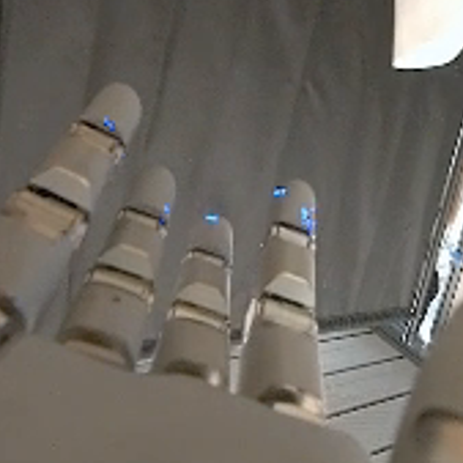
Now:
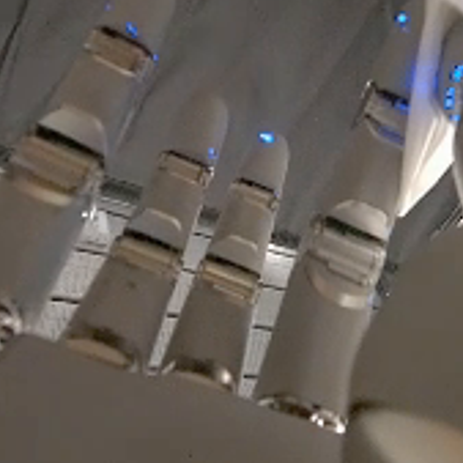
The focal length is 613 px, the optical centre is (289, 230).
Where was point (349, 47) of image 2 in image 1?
[288, 134]
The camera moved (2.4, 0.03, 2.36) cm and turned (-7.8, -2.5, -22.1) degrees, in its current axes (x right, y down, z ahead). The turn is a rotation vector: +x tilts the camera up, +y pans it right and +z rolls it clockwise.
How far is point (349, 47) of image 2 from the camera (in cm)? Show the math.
In image 1: (288, 134)
Lens distortion: small, but non-square pixels can throw off triangulation
Depth by eye ~ 81.6 cm
